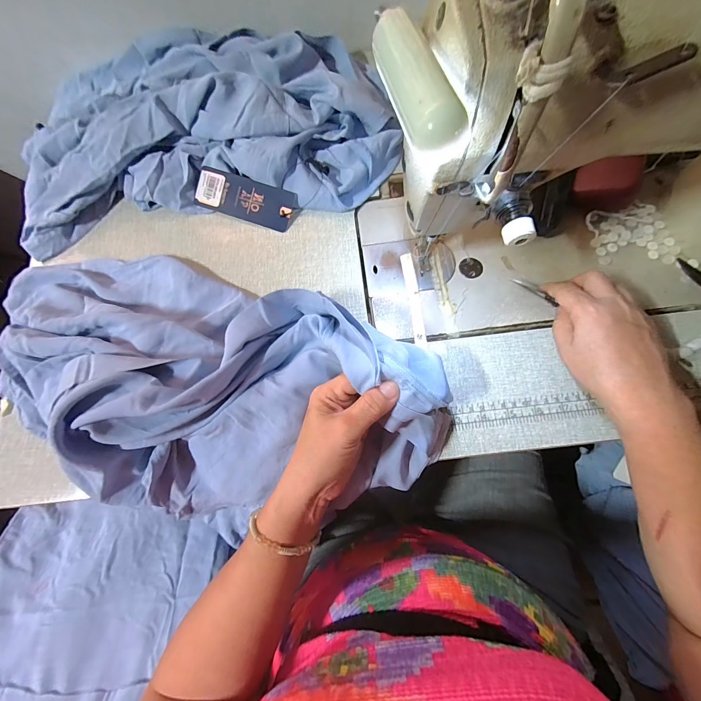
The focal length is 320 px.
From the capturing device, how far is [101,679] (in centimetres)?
33.0

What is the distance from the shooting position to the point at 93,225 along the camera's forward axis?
384mm

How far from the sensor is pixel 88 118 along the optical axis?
0.372 meters

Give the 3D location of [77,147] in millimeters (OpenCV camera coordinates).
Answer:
(-312, -233, 367)

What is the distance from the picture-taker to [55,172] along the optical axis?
37.8 cm

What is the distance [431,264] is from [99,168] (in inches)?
15.45

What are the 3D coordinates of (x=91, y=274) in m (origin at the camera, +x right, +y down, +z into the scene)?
(-0.287, -0.084, 0.355)

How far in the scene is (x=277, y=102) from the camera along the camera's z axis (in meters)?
0.357

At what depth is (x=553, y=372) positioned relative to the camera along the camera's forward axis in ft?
1.013

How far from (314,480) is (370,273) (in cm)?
21.8

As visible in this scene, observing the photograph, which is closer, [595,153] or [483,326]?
[595,153]

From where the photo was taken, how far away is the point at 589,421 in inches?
11.56

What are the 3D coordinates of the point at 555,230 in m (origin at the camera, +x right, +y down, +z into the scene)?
(0.220, -0.129, 0.345)

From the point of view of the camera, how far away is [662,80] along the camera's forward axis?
0.149 m

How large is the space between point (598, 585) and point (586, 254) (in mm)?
501

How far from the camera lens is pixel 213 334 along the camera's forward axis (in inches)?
12.21

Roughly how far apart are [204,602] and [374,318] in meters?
0.289

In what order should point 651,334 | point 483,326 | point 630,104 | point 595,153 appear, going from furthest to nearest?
point 483,326 > point 651,334 > point 595,153 > point 630,104

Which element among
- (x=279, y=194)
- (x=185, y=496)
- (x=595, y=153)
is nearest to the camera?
(x=595, y=153)

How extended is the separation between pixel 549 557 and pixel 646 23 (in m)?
0.490

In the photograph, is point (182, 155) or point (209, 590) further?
point (182, 155)

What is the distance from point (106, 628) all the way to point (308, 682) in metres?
0.294

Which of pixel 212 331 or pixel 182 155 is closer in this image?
pixel 212 331
